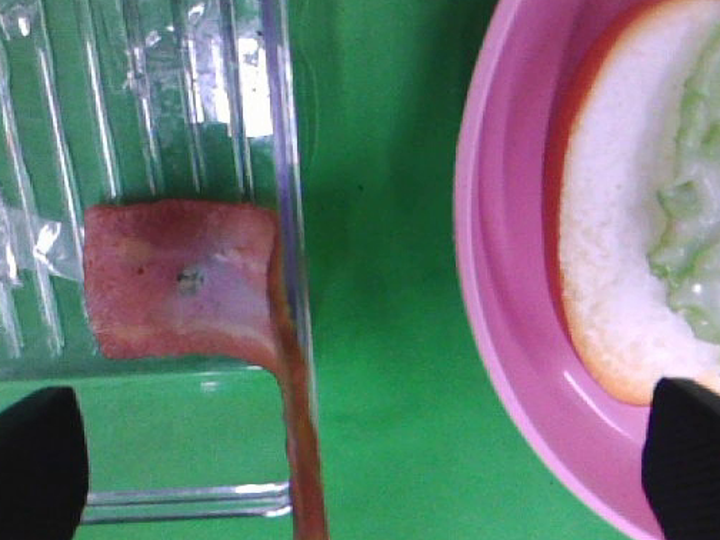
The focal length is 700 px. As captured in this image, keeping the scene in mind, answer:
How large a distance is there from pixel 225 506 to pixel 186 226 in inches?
3.42

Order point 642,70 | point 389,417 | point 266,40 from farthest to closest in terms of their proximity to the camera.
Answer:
1. point 389,417
2. point 266,40
3. point 642,70

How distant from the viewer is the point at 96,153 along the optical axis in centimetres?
17.4

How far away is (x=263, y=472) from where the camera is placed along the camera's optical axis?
20.6 cm

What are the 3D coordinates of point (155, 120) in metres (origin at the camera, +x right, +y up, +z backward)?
(-0.050, 0.036, -0.172)

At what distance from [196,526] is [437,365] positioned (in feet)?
0.286

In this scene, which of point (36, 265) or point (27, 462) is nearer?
point (27, 462)

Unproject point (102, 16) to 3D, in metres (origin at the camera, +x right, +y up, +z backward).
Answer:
(-0.060, 0.059, -0.164)

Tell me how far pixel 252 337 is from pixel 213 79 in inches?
2.59

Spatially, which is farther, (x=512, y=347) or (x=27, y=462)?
(x=512, y=347)

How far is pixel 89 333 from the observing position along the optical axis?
19.0 cm

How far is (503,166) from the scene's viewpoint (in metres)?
0.160

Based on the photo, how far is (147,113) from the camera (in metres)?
0.171

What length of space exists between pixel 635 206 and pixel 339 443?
0.104m

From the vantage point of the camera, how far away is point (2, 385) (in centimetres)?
19.6

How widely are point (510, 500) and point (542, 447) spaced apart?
52mm

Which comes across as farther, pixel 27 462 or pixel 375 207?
pixel 375 207

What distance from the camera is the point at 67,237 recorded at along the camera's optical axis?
0.181m

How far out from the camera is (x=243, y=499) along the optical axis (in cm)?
20.9

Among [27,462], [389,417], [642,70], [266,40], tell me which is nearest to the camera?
[27,462]

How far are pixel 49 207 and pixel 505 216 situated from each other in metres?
0.113

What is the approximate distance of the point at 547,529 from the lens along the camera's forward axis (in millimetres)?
213

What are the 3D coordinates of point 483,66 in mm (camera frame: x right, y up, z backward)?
(25, 40, -139)
